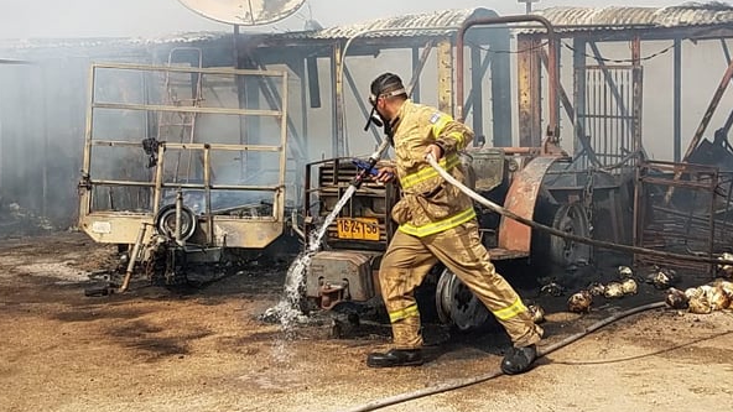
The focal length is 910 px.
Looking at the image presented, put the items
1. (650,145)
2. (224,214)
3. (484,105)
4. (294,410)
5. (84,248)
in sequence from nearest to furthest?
(294,410) → (224,214) → (84,248) → (484,105) → (650,145)

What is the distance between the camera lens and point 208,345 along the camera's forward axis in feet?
24.5

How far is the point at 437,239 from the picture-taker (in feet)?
20.7

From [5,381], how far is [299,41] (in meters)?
10.1

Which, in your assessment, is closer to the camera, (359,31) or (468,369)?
(468,369)

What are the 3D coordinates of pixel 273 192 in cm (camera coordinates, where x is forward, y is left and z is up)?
(1037, 103, 16)

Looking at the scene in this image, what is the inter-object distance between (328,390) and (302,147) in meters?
9.79

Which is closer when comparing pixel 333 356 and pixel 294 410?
pixel 294 410

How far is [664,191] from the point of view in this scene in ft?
41.8

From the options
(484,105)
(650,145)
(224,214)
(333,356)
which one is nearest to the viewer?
(333,356)

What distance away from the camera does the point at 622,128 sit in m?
14.1

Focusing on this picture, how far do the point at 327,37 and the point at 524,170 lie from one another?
7.85m

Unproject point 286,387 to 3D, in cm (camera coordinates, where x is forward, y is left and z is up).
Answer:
(625, 52, -120)

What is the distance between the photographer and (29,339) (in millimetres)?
7860

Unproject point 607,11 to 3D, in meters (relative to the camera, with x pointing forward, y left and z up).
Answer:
(13.63, -3.71, 2.99)

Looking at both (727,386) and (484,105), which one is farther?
(484,105)

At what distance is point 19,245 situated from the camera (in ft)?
43.6

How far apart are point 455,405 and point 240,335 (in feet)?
8.50

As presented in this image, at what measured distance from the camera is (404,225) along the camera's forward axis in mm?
6453

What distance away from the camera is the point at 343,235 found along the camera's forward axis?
24.4 ft

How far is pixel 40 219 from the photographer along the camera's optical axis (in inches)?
625

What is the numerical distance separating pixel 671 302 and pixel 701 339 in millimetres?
937

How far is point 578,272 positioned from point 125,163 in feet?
28.4
